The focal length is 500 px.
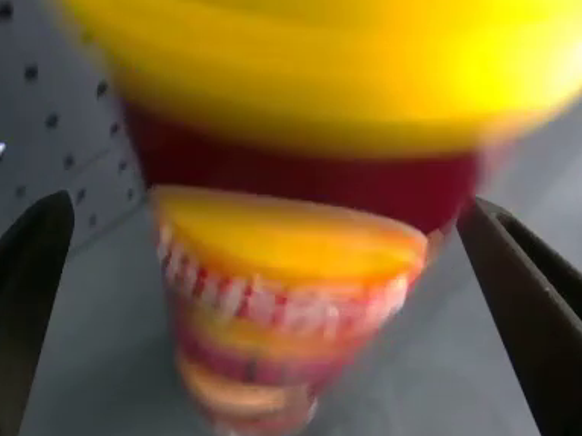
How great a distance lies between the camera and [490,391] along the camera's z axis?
232 mm

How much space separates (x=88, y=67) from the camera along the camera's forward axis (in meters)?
0.20

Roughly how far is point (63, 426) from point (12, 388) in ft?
0.49

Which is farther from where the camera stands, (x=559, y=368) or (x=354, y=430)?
(x=354, y=430)

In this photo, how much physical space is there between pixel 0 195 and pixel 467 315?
22.7 centimetres

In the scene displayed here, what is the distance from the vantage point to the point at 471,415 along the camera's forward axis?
0.22 m

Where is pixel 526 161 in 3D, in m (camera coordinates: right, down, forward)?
(0.139, -0.033, 0.317)

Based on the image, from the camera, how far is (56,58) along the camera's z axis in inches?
7.57

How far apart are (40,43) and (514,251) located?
177 mm

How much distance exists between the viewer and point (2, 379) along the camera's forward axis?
8.1cm

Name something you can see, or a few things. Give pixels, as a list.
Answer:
- red can (277,316)

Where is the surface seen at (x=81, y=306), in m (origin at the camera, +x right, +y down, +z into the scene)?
(-0.106, 0.045, 0.241)

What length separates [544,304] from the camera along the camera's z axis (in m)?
0.10

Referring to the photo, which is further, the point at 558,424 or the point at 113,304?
the point at 113,304

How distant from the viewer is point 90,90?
0.21 meters

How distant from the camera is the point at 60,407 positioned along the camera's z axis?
21.5cm

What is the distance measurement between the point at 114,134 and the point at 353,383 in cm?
16.3

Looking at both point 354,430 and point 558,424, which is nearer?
point 558,424
